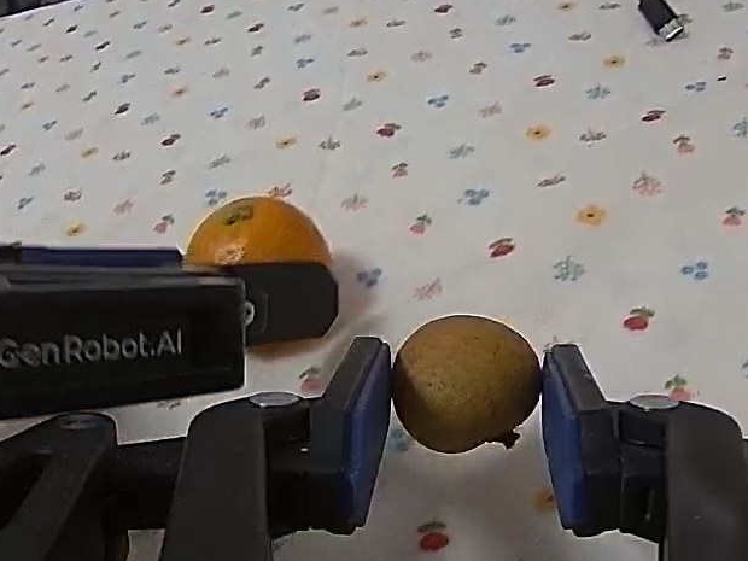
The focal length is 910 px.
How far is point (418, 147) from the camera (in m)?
0.298
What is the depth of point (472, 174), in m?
0.280
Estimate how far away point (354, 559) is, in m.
0.177
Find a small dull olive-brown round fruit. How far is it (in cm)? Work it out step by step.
Position in the image: (462, 374)
Edge pixels: (466, 315), (466, 450)
Size in pixels = 450 - 315 = 135 px
Physical size ≈ 2.1 cm
Depth = focal length · physical size / size in pixels = 910 · 2.1 / 135 = 14.2 cm
